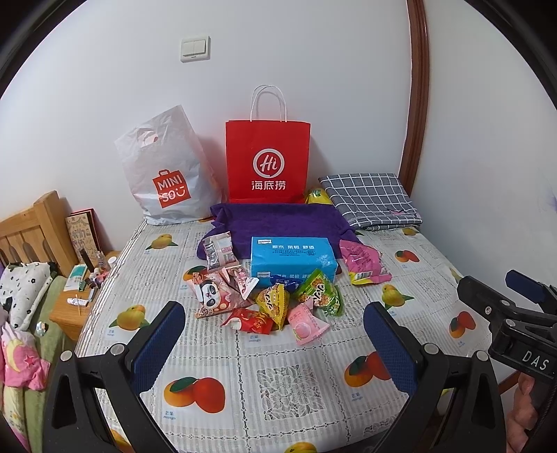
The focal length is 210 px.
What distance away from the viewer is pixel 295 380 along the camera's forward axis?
243mm

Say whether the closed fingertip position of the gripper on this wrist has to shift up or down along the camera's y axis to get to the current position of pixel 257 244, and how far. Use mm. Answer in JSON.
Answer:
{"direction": "up", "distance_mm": 30}

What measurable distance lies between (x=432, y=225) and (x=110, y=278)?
1032mm

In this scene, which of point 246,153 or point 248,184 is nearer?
point 246,153

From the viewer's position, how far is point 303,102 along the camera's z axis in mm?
569

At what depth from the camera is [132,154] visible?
1.396 feet

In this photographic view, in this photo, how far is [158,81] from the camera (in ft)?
1.45

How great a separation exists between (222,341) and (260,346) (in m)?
0.06

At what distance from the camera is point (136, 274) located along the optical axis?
391 millimetres

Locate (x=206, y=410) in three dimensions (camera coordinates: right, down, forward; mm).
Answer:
(-84, 209, 195)

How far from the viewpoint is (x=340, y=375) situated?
0.25m

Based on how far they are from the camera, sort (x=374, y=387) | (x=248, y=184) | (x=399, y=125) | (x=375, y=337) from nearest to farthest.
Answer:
1. (x=375, y=337)
2. (x=374, y=387)
3. (x=248, y=184)
4. (x=399, y=125)

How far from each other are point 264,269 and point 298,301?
8.1cm

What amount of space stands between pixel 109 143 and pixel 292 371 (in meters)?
0.82

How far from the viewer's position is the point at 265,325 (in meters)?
0.29

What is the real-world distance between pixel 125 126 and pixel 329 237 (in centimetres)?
72.7

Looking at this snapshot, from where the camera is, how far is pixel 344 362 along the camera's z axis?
0.868 feet

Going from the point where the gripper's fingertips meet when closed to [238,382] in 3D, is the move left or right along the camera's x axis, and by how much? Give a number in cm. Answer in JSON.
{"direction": "left", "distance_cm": 4.7}

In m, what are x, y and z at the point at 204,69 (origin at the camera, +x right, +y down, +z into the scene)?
(-0.208, -0.510, 0.455)

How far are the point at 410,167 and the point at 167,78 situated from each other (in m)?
0.94

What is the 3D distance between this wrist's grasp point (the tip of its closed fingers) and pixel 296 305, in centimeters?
22.8

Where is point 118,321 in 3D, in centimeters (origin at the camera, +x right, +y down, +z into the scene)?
(-27.4, 13.9, 28.3)

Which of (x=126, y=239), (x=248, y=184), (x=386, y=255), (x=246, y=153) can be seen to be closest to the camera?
(x=386, y=255)

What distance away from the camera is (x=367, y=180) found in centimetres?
69.3

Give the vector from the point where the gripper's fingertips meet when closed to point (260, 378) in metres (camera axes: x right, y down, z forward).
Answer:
(-0.018, 0.147, 0.114)

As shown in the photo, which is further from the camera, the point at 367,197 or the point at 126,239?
the point at 126,239

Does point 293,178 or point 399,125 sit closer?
point 293,178
